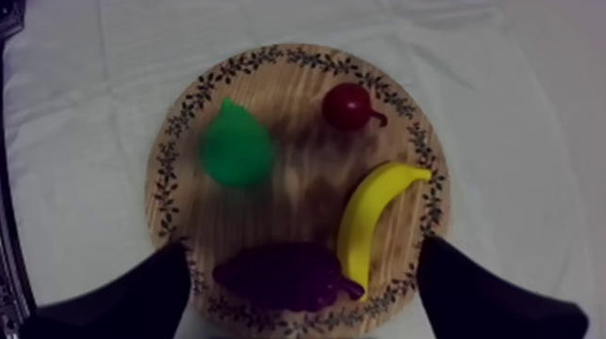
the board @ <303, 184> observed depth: 13.9 inches
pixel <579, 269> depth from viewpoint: 15.0 inches
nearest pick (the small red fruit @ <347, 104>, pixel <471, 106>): The small red fruit @ <347, 104>
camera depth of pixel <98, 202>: 12.7 inches
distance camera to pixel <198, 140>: 13.4 inches
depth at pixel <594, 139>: 16.3 inches
